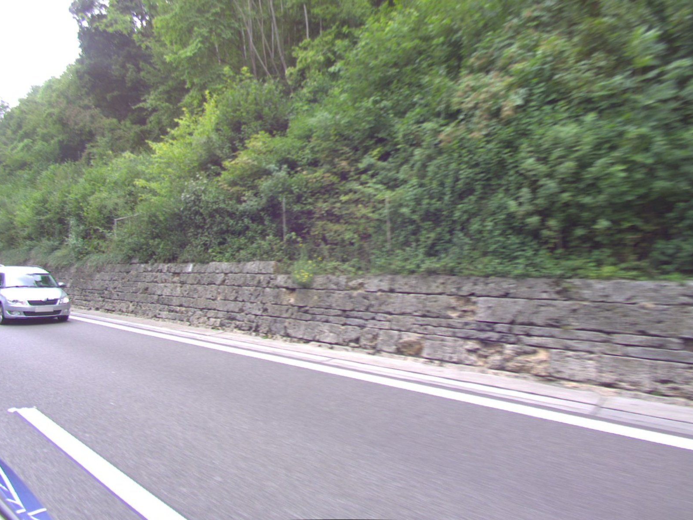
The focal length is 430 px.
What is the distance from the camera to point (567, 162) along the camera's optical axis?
599 cm

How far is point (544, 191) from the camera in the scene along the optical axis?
6.55 meters

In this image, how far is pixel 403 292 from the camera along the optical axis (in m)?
7.45

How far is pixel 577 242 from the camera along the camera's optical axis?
6217 millimetres

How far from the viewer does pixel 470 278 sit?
677 centimetres

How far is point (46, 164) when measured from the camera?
38067 mm

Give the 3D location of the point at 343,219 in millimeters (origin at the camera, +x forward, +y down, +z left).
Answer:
(9744, -879, 62)

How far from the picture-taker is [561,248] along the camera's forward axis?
6.23m

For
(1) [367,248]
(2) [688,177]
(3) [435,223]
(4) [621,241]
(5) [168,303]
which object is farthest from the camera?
(5) [168,303]

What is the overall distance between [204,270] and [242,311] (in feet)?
7.91

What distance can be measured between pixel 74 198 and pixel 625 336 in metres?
23.5

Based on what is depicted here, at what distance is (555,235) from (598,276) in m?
1.08

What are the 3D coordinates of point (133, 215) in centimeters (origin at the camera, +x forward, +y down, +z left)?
(1512, -151, 746)

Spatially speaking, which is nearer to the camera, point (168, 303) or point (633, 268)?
point (633, 268)

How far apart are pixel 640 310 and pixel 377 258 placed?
445 centimetres

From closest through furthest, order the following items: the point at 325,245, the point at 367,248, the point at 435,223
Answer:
1. the point at 435,223
2. the point at 367,248
3. the point at 325,245

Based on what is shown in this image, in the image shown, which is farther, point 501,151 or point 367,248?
point 367,248

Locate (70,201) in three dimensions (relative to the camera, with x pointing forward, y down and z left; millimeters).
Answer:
(19788, -2597, 12685)

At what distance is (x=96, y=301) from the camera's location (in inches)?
624

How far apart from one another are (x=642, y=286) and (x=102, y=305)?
1595cm

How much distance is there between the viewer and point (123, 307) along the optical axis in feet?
46.6

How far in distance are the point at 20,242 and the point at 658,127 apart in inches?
1239

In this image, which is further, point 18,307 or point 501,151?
point 18,307
